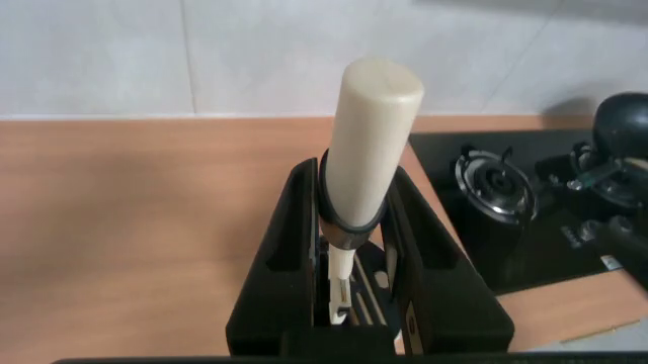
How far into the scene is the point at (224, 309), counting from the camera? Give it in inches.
About 20.1 in.

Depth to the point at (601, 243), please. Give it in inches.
About 27.3 in.

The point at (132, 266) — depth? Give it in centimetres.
About 51.6 cm.

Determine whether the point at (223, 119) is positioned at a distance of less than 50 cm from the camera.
No.

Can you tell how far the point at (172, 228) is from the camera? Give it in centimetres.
About 56.8 cm.

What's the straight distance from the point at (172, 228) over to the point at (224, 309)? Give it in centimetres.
About 17.2 cm.

